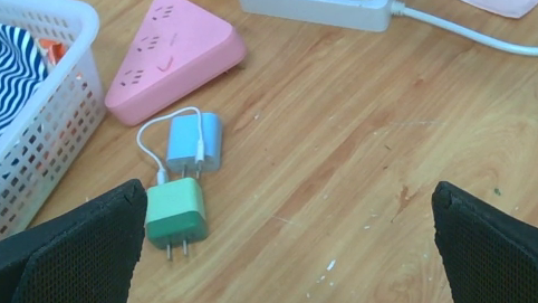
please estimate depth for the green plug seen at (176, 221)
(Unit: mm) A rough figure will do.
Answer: 357
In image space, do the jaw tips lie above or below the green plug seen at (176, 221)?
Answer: above
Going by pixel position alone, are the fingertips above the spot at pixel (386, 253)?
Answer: yes
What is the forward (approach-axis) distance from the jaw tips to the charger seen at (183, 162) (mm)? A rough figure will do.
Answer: 149
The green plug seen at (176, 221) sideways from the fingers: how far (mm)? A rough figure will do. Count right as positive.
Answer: -84
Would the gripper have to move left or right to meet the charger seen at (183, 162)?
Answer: left
